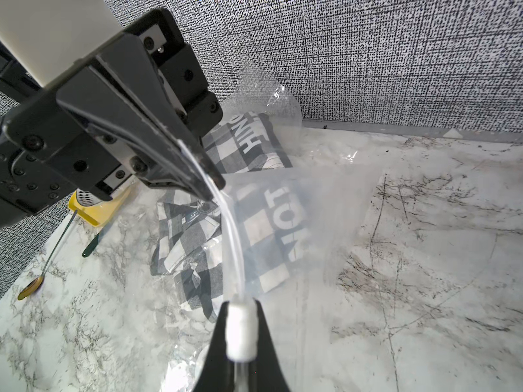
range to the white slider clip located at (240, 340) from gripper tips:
2.5cm
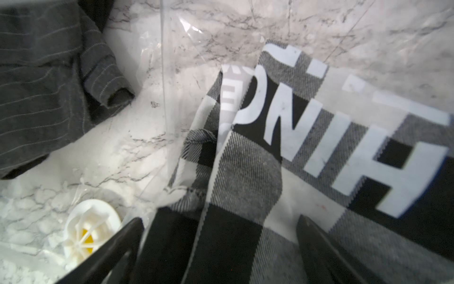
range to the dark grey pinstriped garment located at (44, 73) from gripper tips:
16.9cm
